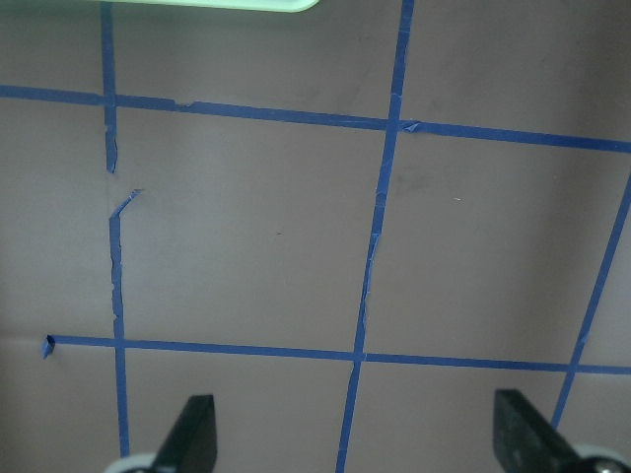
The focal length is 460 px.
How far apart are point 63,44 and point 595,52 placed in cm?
44.7

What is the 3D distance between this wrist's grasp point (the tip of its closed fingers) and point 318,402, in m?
0.356

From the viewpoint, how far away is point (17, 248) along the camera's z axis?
0.424 m

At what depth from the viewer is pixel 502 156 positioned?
16.43 inches

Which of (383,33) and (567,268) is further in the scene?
(567,268)

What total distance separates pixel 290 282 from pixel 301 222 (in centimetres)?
6.2

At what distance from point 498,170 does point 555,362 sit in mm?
228

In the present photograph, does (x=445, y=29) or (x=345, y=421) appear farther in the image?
(x=345, y=421)

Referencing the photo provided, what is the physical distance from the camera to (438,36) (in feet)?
1.252

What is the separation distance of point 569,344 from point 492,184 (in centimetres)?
20.4

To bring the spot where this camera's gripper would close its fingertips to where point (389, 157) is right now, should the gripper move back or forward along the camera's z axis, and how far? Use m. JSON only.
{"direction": "forward", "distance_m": 0.252}

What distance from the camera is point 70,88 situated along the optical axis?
0.381m

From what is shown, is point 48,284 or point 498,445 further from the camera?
point 48,284

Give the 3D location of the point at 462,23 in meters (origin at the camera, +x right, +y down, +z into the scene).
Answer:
(0.121, -0.179, 0.379)

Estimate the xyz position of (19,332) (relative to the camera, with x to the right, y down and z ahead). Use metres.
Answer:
(-0.295, 0.094, 0.452)

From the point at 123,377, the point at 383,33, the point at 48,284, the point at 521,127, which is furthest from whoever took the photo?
the point at 123,377

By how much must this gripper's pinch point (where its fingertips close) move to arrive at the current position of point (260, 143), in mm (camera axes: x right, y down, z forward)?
(-62, -141, 243)

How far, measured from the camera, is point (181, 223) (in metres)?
0.424

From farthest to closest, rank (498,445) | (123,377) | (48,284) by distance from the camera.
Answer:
(123,377), (48,284), (498,445)

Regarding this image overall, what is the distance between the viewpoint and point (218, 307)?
454 millimetres

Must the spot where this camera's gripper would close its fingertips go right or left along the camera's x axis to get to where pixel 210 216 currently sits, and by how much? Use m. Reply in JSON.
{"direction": "left", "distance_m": 0.110}

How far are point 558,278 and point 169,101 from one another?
0.407 m

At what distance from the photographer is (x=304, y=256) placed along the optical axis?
0.440 metres

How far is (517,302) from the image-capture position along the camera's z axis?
0.467 meters

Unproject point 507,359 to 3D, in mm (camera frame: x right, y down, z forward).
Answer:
(204, 130, 489)

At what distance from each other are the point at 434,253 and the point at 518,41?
19.9 centimetres

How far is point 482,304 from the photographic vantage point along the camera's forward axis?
0.466 m
